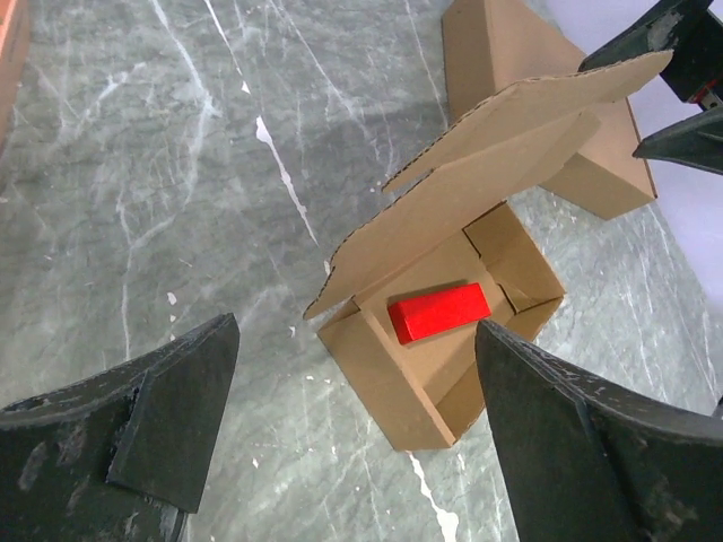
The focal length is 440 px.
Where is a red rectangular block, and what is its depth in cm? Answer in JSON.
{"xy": [427, 315], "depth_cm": 31.0}
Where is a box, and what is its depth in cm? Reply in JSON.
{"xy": [501, 44], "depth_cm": 41.7}
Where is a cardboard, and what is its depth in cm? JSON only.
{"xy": [18, 31], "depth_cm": 21.9}
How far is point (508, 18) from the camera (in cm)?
44.6
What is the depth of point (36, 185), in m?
0.22
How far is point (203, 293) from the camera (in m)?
0.25
